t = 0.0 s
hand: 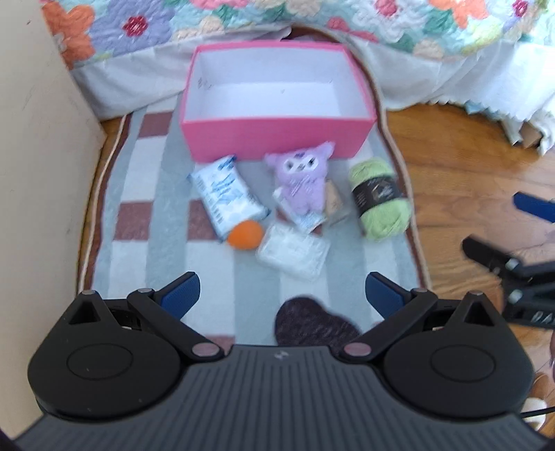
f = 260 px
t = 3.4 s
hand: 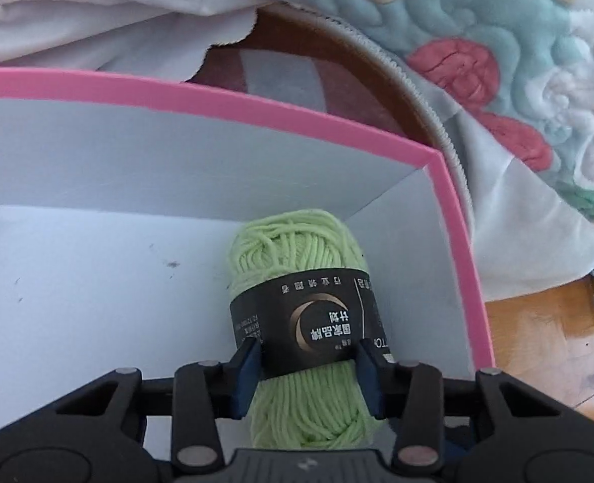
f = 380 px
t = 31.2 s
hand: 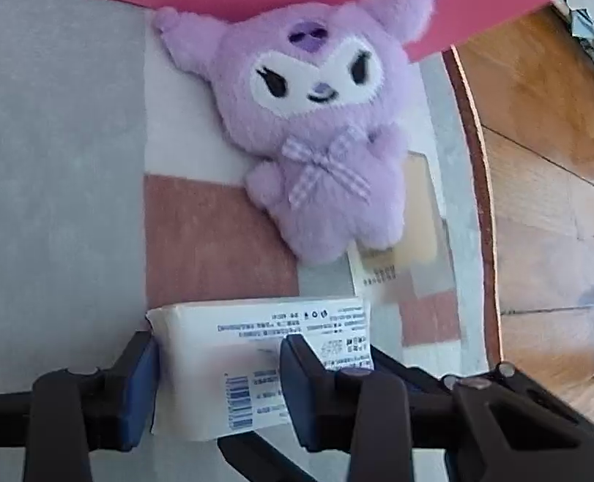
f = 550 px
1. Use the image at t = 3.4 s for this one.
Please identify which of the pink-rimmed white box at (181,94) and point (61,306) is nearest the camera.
the pink-rimmed white box at (181,94)
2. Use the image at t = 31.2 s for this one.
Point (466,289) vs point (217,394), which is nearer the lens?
point (217,394)
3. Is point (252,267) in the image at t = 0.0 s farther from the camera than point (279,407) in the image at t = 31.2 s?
yep
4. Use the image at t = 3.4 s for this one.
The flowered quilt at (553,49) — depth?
11.5 centimeters
